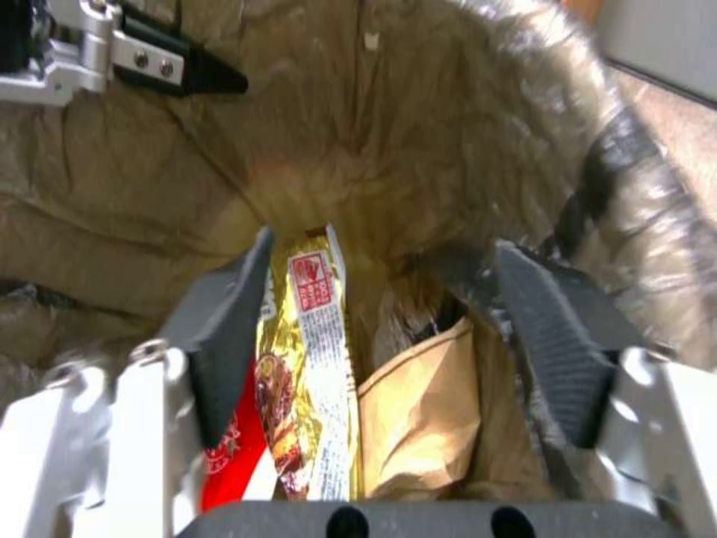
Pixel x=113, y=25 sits 6.2 inches from the camera.
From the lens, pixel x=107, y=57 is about 6.3 inches away.
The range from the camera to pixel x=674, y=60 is 38.7 inches.
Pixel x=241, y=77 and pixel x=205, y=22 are 1.0 inches apart.
